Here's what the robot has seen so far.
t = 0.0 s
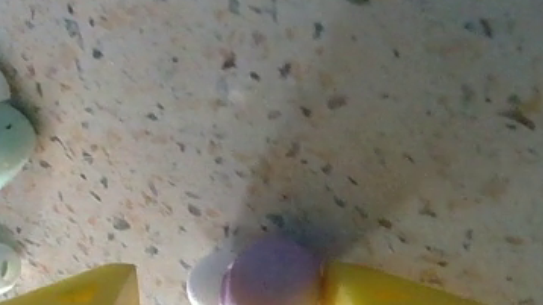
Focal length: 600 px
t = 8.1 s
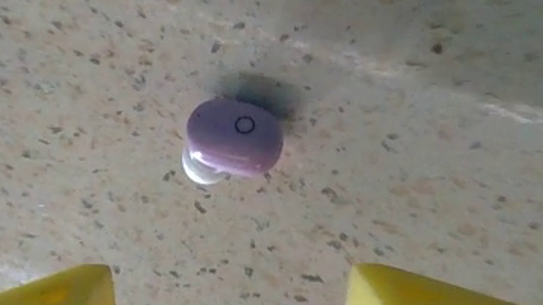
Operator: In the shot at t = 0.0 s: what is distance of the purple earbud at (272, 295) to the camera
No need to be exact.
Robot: 9 cm
